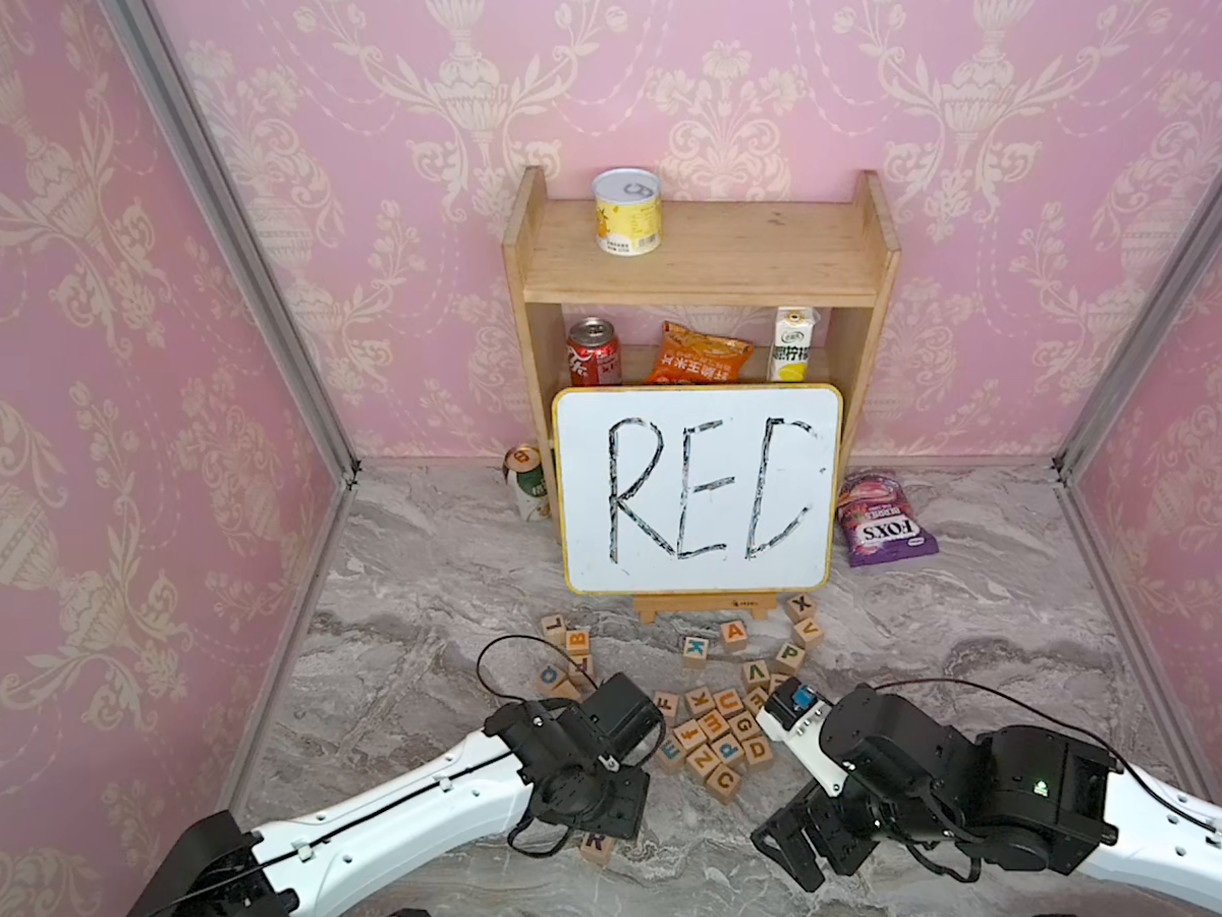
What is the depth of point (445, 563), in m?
1.101
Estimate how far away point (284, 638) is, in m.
1.086
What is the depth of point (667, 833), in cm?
86.2
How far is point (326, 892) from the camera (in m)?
0.441
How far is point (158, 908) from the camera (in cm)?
43.6
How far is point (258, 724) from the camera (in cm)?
100.1
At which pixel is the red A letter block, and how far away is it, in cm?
(731, 635), 99.4 cm
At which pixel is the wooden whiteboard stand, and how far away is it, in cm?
(761, 605), 100.9 cm
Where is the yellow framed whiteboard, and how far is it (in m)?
(735, 502), 0.955 m
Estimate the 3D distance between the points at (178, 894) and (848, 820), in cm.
45.4
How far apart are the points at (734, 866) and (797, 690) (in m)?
0.333
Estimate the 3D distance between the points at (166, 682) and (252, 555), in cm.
21.9
